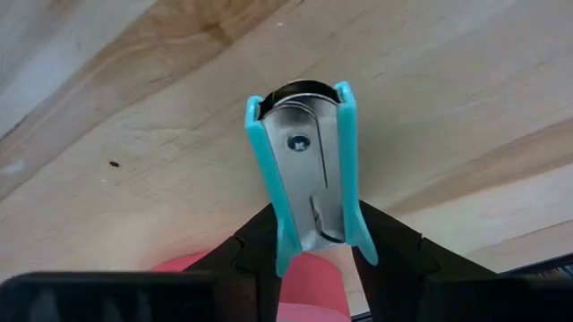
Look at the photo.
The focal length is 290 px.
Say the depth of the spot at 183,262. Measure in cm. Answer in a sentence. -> Measured from the camera, the spot at 183,262 is 12.6 centimeters away.
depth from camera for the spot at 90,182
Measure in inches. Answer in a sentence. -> The distance between the lens and the spot at 90,182 is 3.6 inches.
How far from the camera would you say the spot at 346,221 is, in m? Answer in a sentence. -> The spot at 346,221 is at a depth of 0.083 meters.
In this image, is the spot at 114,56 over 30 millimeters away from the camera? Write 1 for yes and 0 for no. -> 1
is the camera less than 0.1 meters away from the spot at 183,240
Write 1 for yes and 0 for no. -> 0
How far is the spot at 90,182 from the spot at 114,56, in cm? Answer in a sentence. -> From the spot at 90,182 to the spot at 114,56 it is 4.6 centimeters.
